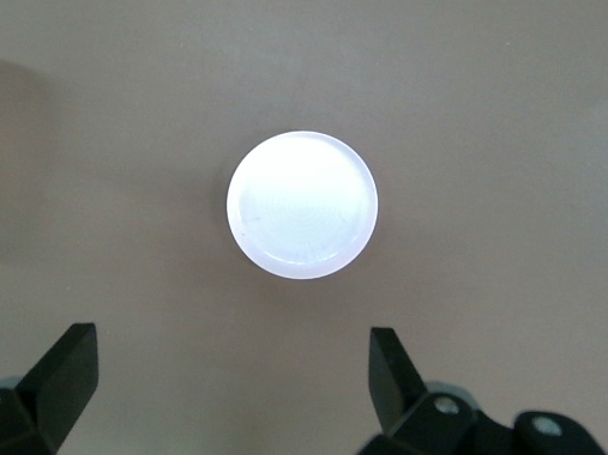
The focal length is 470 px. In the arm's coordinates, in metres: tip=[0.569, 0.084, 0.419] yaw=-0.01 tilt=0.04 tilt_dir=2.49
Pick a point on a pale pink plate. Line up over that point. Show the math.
Pale pink plate: pixel (302, 205)
Where the gripper would land: (267, 187)
Offset right in the picture ≈ 0.043 m
Offset up in the picture ≈ -0.023 m
Picture right, in the arm's axes = (cos(yaw), sin(yaw)) = (cos(-0.01), sin(-0.01)) = (1.000, -0.010)
Picture up, in the arm's axes = (-sin(yaw), cos(yaw)) = (0.010, 1.000)
Move = offset right × picture right + offset up × picture up = 0.043 × (1.000, -0.010) + (-0.023) × (0.010, 1.000) = (0.043, -0.023) m
Goal = tip + move = (0.569, 0.084) + (0.043, -0.023) = (0.612, 0.061) m
Distance to move = √(0.043² + (-0.023)²) = 0.049 m
Lined up before moving (within 0.02 m)? 0.049 ≥ 0.02, so no
